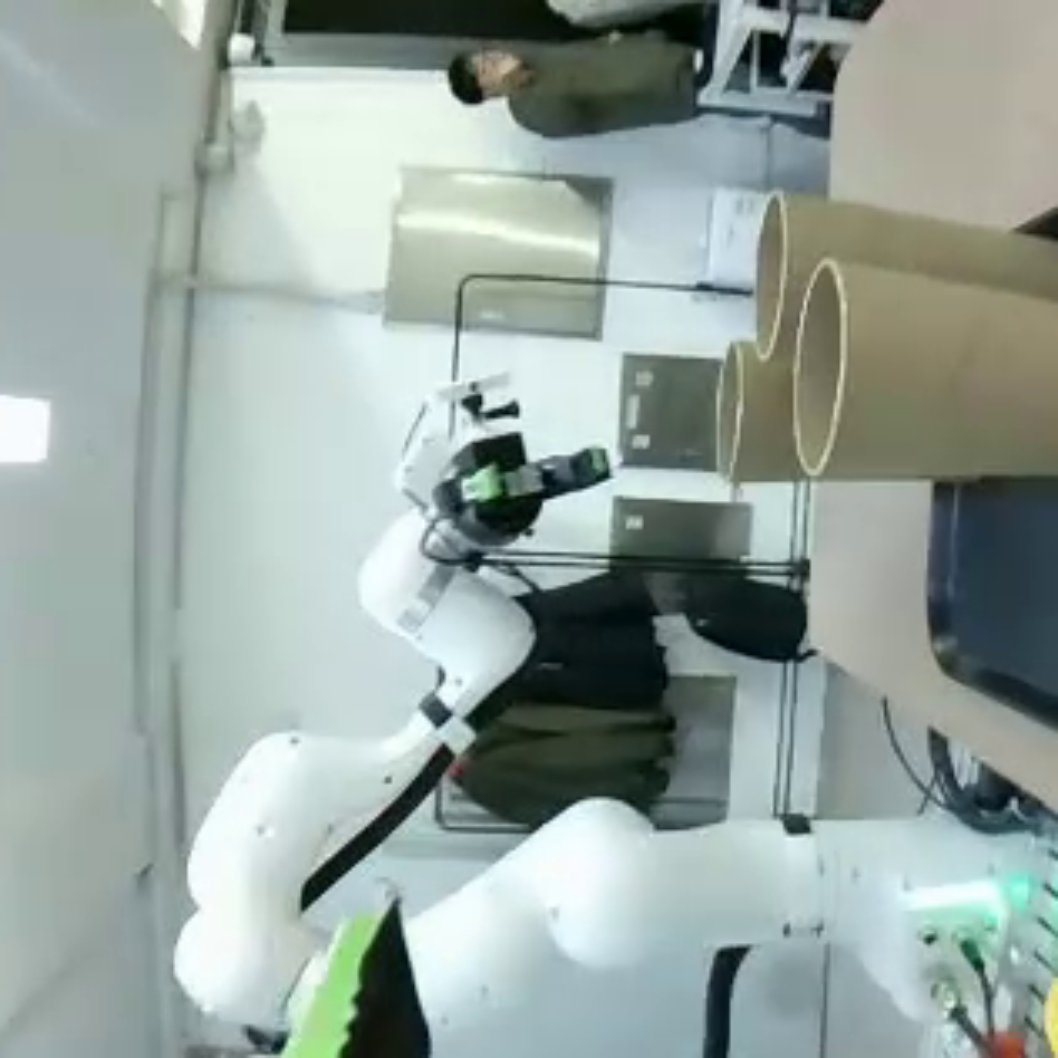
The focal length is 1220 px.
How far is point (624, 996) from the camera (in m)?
4.270
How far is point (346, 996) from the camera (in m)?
0.120
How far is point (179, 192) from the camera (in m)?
3.950
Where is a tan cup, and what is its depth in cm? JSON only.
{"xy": [922, 380], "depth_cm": 43.5}
